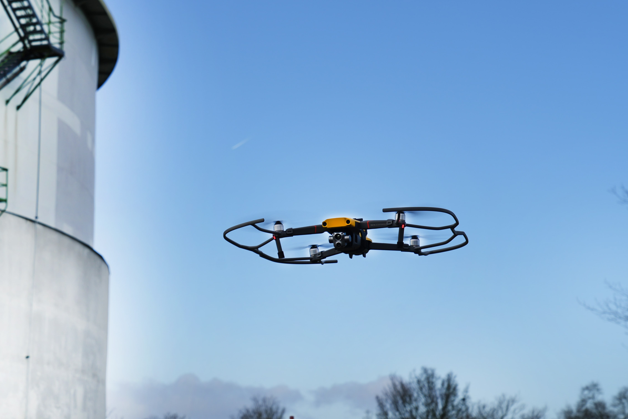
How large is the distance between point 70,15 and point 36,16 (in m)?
5.62

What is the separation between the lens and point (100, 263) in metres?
30.7

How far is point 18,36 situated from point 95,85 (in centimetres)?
749

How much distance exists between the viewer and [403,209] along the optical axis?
45.6 ft

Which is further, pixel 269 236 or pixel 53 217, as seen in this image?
pixel 53 217

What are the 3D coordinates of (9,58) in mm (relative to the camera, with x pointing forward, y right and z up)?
(26606, -11652, 5790)

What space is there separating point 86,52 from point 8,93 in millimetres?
7914

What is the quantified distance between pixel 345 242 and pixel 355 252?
1.92 ft

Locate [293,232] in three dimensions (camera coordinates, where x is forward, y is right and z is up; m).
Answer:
(14.99, -0.45, -0.50)

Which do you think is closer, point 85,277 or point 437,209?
point 437,209

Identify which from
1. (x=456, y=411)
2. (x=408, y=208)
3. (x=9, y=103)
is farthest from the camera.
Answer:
(x=456, y=411)

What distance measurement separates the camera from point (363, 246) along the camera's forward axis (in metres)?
14.5

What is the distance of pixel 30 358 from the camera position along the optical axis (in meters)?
24.8

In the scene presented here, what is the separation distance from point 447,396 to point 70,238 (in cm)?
4496

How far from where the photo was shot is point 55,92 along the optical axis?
29348mm

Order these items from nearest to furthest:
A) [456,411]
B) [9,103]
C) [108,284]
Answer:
[9,103], [108,284], [456,411]

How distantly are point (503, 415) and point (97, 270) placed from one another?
57.8 meters

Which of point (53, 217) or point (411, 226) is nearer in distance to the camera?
point (411, 226)

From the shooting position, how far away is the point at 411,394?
66385 millimetres

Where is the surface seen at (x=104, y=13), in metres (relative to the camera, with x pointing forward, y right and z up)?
(34.09, -10.28, 9.59)

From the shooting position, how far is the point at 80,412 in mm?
27189

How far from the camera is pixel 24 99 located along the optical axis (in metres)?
27.1
